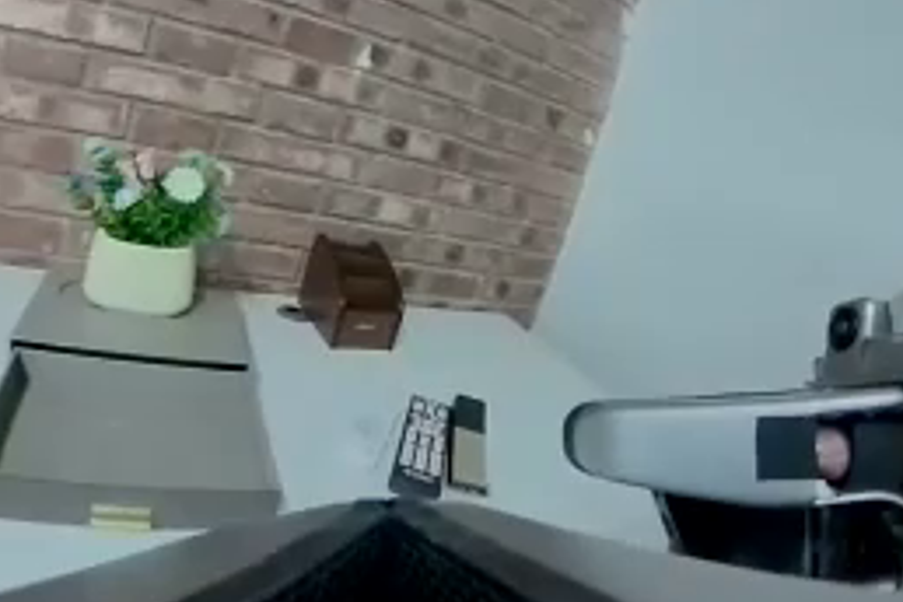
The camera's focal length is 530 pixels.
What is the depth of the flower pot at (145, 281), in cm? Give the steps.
Physical size ≈ 12.0 cm
Edges: (85, 267), (192, 285)
Size in the image = sqrt((192 - 85)^2 + (285 - 267)^2) = 109 px
Depth = focal length * physical size / size in the image = 530 * 12.0 / 109 = 58.3 cm
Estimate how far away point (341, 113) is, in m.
0.796
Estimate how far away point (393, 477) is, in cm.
46.6
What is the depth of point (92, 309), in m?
0.530
